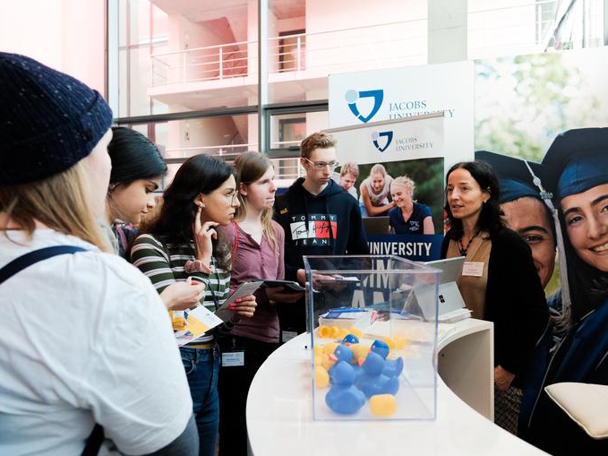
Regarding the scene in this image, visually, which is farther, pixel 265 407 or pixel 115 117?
pixel 115 117

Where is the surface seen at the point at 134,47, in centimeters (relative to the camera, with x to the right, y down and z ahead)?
(-202, -215, 543)

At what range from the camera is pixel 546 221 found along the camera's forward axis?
3.08m

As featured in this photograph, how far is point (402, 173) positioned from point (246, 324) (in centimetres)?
166

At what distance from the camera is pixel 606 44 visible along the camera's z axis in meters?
3.44

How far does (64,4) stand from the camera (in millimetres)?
5383

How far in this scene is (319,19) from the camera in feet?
17.1

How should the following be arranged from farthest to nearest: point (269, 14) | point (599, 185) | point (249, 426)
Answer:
1. point (269, 14)
2. point (599, 185)
3. point (249, 426)

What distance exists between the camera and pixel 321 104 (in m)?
4.58

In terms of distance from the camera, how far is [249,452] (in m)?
1.01

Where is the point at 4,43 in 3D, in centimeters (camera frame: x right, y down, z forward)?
(-366, -226, 551)

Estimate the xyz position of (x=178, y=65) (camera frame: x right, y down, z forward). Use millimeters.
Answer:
(-1497, -1932, 5433)

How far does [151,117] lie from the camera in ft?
16.9

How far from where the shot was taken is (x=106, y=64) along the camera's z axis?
5228mm

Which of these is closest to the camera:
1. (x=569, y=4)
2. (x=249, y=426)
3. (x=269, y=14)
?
(x=249, y=426)

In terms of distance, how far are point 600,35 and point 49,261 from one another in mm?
4107

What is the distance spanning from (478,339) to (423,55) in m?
3.40

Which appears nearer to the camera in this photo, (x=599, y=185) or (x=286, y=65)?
(x=599, y=185)

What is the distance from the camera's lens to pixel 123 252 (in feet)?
6.32

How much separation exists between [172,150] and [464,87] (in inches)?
128

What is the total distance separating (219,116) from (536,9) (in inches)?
130

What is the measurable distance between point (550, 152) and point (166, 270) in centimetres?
270
